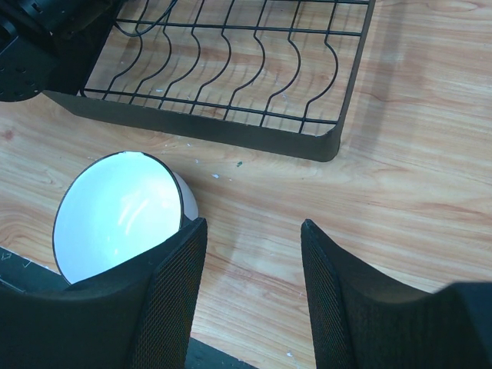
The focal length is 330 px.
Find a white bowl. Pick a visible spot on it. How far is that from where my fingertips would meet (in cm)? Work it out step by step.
Where the fingertips would meet: at (252, 226), depth ≈ 14.9 cm
White bowl: at (116, 211), depth ≈ 29.1 cm
Ahead = object depth - fingertip depth = 29.1 - 14.9 = 14.2 cm
Right of the fingertips ≈ -12.7 cm
Down from the fingertips ≈ 0.6 cm
Straight-line distance = √(ahead² + right² + down²) = √(14.2² + (-12.7)² + 0.6²) = 19.1 cm
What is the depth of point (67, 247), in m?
0.258
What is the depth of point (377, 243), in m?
0.264
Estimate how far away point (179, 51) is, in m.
0.358
